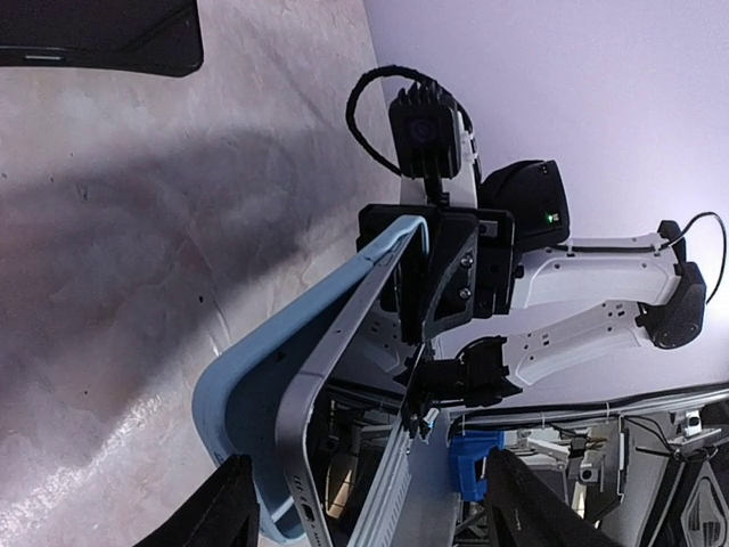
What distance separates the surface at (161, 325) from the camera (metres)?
0.164 metres

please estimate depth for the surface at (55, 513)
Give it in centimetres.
9.4 centimetres

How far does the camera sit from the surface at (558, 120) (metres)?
0.587 metres

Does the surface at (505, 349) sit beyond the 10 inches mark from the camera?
yes

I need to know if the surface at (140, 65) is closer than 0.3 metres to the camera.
yes

